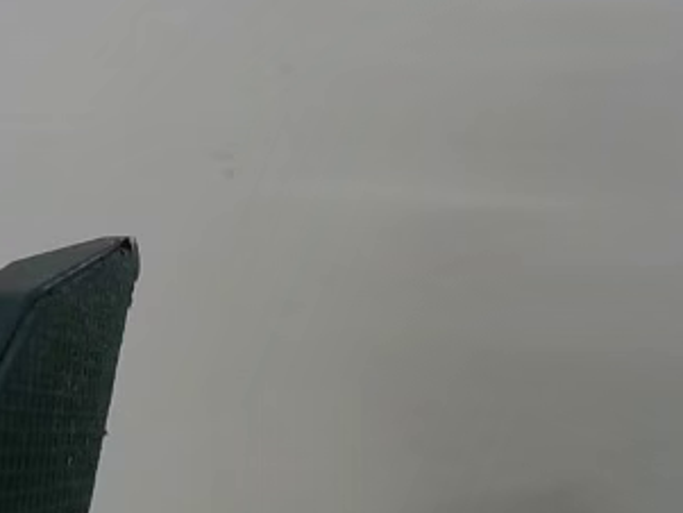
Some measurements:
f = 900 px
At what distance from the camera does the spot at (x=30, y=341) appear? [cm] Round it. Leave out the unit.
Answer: 7
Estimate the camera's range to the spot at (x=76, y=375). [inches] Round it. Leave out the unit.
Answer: 3
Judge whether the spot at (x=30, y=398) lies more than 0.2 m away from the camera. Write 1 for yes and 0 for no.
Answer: 0
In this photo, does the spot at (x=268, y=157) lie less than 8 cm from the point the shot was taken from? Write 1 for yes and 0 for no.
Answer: 0
